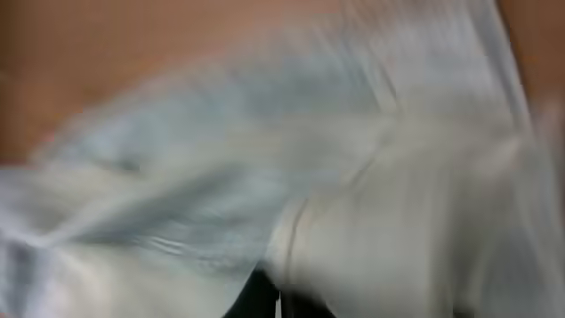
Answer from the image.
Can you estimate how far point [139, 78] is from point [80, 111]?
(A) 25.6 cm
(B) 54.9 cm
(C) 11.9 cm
C
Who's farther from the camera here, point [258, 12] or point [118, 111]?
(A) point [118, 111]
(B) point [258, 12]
A
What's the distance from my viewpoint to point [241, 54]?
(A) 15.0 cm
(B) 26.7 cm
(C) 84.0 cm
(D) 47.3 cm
A
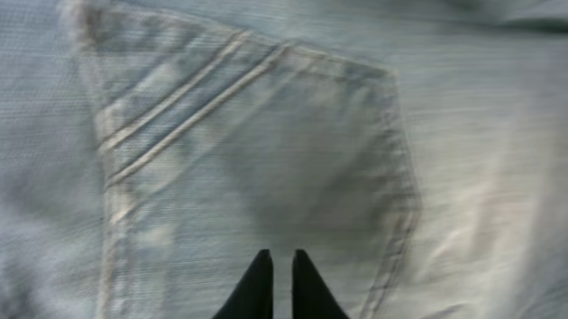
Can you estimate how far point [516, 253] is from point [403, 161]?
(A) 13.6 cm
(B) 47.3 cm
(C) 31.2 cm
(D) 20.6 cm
A
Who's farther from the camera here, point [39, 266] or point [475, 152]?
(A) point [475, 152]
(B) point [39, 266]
A
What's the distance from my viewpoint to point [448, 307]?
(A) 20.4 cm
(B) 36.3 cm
A
